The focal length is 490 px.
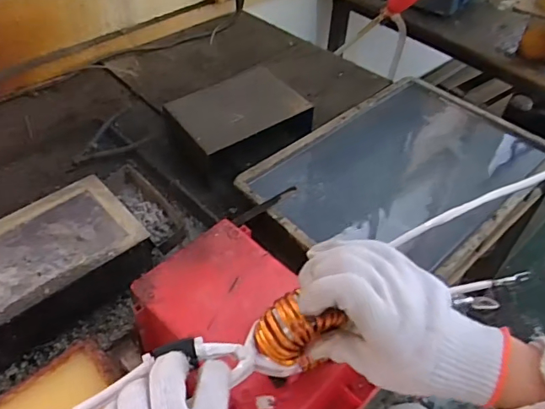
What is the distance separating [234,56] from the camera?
112.6 centimetres

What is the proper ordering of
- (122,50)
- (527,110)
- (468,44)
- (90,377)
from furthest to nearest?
(527,110)
(468,44)
(122,50)
(90,377)

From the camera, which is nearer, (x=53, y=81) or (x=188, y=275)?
(x=188, y=275)

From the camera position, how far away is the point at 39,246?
568 mm

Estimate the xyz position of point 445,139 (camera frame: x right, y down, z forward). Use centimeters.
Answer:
(31.6, -11.9, 89.7)

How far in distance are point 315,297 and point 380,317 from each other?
0.044 meters

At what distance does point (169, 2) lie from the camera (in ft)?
3.603

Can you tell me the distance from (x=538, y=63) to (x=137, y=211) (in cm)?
105.0

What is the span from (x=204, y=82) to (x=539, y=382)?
0.830m

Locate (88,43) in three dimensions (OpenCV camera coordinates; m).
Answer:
(-0.393, -0.342, 1.009)

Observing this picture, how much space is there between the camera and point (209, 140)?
2.433ft

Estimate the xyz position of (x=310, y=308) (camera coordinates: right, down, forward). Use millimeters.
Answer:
(26, 71, 342)

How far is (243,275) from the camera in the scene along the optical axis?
0.514 m

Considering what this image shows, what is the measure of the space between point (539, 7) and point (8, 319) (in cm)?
120.0

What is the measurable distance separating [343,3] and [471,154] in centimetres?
77.0

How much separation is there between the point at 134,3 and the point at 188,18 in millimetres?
140

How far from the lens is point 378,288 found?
0.339m

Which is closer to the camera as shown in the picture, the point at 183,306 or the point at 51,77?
the point at 183,306

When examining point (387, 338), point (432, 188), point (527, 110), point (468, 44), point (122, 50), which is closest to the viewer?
point (387, 338)

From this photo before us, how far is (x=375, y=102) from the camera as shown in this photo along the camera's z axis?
33.12 inches

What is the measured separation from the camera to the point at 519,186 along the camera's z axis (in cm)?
46.1

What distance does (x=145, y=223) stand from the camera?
601mm

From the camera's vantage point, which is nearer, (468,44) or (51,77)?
(51,77)
